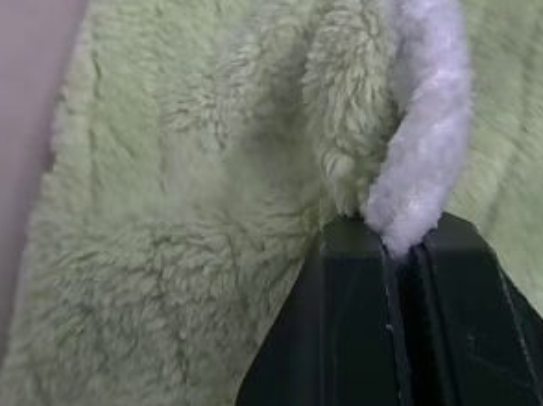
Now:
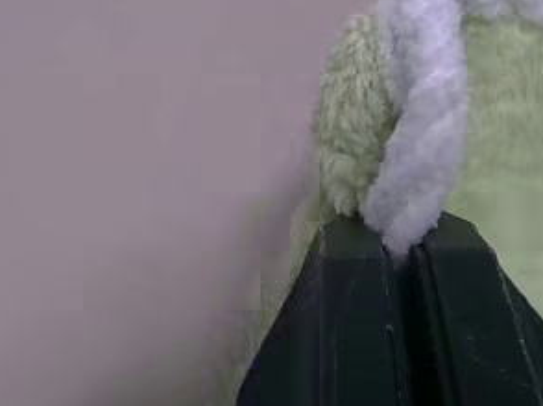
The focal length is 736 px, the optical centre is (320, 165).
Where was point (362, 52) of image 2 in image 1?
moved
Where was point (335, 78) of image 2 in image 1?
moved
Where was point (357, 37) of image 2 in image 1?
moved
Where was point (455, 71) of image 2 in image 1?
moved
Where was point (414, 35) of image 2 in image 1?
moved
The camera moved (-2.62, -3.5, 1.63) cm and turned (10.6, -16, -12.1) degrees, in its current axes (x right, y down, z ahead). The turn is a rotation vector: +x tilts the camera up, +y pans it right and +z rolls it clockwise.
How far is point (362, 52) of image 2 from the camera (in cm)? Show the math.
Match in image 1: it moved, so can't triangulate
Estimated depth: about 8.9 cm
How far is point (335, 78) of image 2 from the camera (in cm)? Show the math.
Match in image 1: it moved, so can't triangulate
Estimated depth: about 9.2 cm
